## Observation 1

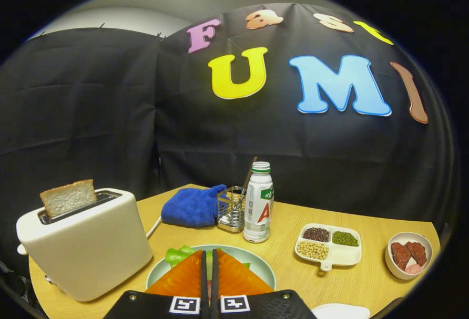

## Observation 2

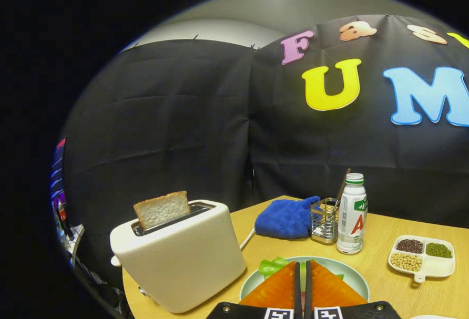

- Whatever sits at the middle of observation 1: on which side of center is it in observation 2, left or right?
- Right
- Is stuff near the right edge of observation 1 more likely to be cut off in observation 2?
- Yes
